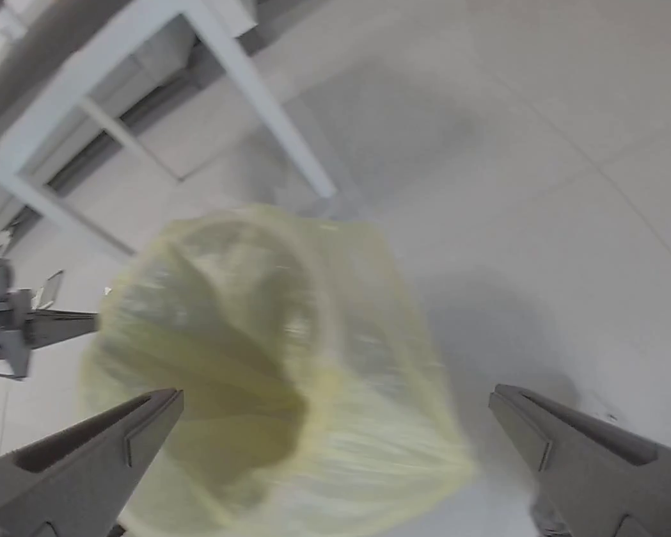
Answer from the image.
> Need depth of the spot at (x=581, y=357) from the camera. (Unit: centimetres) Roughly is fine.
29 cm
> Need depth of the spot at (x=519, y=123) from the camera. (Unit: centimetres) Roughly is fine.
44 cm
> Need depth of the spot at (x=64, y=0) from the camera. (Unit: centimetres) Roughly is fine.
20 cm
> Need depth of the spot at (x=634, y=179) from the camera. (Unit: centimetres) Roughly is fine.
33 cm
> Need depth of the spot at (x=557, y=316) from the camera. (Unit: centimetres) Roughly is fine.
32 cm
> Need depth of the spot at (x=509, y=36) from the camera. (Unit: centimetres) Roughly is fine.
54 cm
